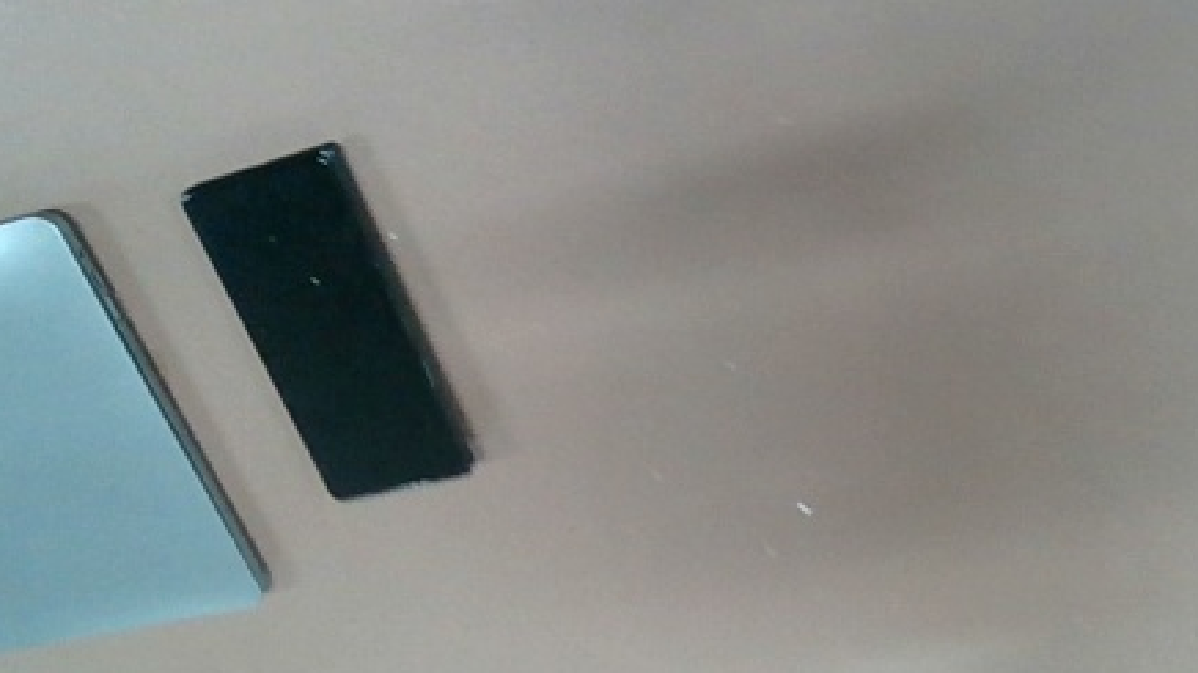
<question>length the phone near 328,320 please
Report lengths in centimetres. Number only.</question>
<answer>15.9</answer>
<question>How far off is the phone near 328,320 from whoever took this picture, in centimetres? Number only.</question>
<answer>46.2</answer>
